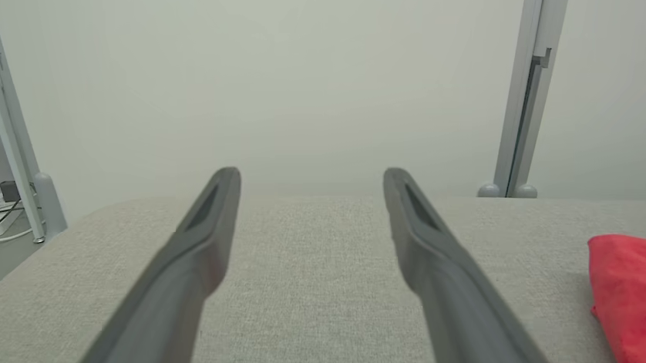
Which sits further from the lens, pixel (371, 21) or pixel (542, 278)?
pixel (371, 21)
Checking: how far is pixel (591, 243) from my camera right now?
around 28.9 centimeters
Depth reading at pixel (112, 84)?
around 72.4 centimeters
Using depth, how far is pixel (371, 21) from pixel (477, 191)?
around 39.2 centimeters
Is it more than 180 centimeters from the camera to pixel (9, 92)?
no
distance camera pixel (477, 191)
around 75.9 centimeters
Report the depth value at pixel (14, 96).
around 76.3 centimeters
